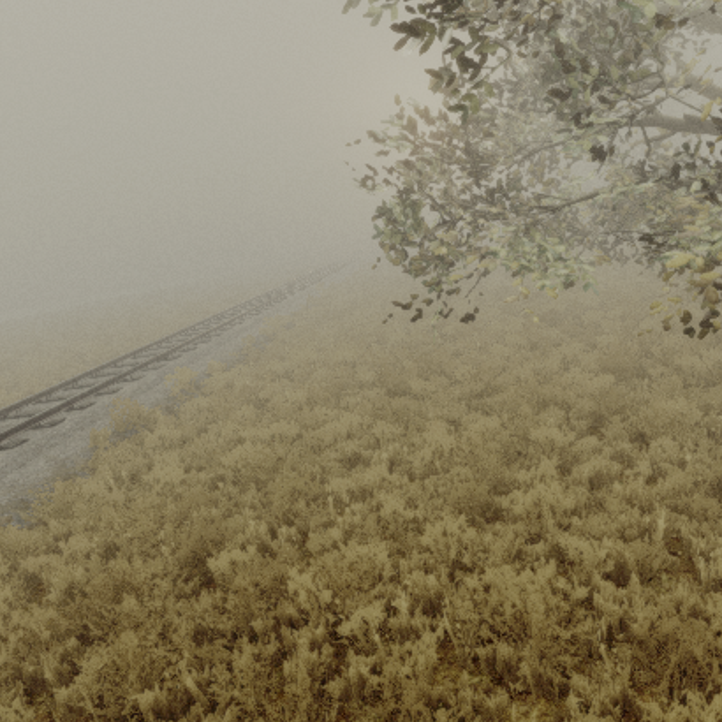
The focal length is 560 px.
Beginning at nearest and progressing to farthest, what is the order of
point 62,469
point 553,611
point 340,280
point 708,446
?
point 553,611
point 708,446
point 62,469
point 340,280

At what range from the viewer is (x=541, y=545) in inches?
224

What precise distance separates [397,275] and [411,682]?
29824 millimetres

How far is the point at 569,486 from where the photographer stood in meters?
6.17

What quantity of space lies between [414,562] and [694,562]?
270cm

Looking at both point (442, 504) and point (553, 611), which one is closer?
point (553, 611)

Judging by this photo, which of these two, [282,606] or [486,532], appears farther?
[486,532]

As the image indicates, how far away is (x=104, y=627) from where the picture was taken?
218 inches

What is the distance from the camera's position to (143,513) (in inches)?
307

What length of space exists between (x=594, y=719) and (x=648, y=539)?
2.64 m

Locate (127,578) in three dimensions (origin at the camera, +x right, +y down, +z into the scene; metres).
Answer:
(-2.29, 2.17, 5.95)

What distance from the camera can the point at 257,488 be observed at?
8.77m

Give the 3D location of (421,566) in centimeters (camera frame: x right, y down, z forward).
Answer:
(66, 212, 583)

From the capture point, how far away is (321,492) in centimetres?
790

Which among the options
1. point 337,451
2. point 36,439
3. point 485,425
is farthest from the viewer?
point 36,439

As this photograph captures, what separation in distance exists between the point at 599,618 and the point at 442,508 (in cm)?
238

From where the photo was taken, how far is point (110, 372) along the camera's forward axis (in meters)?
16.7

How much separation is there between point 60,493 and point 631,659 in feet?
26.1

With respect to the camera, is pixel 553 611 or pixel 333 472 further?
pixel 333 472

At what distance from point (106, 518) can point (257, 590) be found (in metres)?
3.15

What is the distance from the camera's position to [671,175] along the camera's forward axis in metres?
6.82

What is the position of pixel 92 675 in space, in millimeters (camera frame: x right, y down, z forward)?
(-2136, 2539, 4849)

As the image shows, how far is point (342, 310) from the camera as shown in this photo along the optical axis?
23415 millimetres
